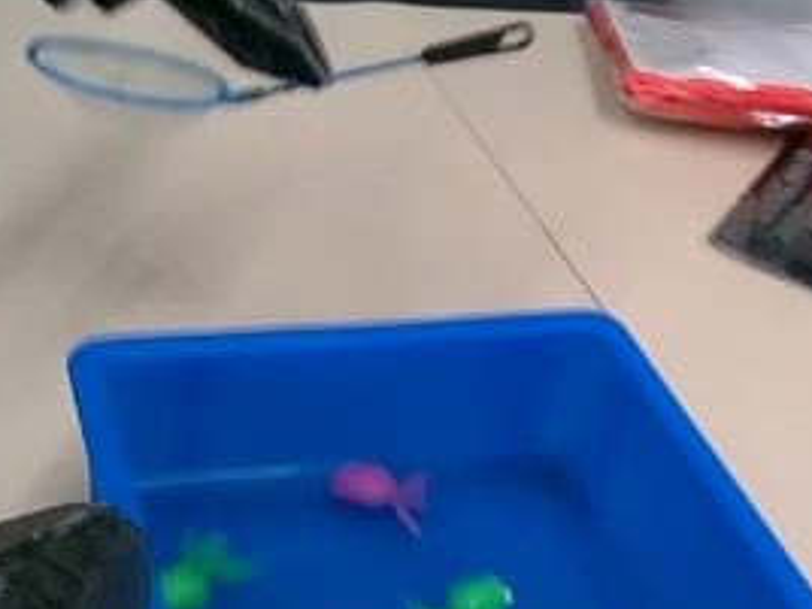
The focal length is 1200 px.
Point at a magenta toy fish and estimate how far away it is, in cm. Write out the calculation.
Pixel: (368, 486)
Endpoints: (330, 482), (424, 505)
Size in the image = sqrt((424 - 330)^2 + (505 - 482)^2) = 97 px
Physical size: about 3.4 cm
Distance from the camera = focal length * physical size / size in the image = 1200 * 3.4 / 97 = 42.1 cm
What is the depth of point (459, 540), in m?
0.406
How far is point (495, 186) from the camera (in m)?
0.644
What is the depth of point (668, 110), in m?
0.720
